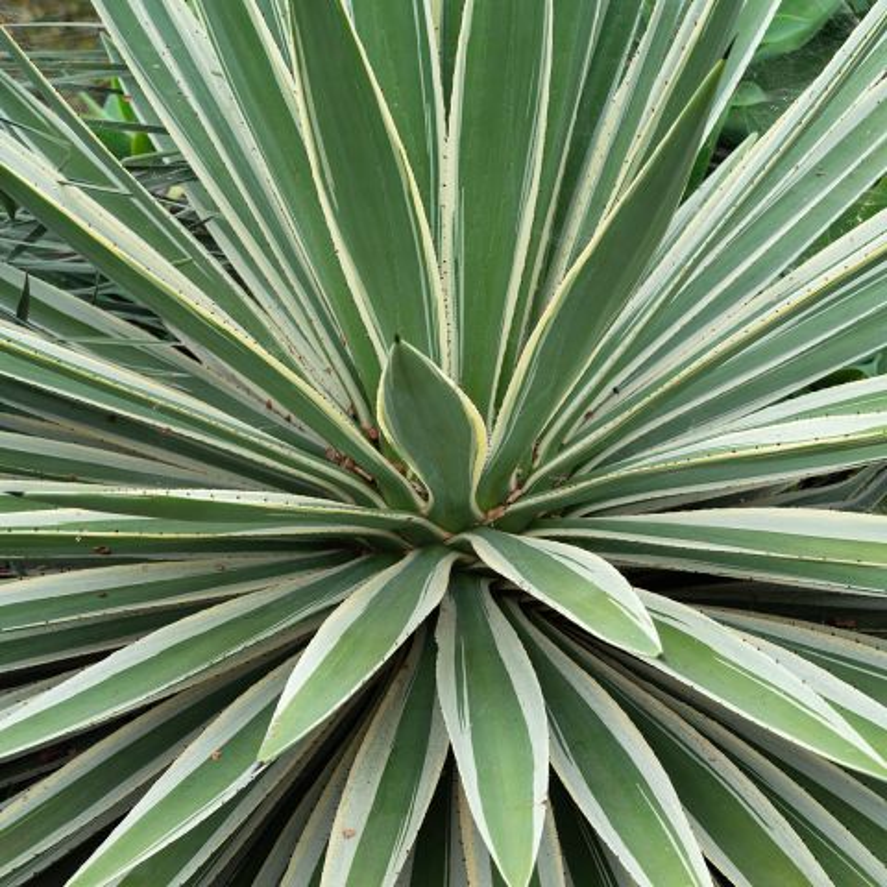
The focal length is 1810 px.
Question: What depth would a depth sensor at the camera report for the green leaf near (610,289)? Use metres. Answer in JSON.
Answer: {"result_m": 1.65}

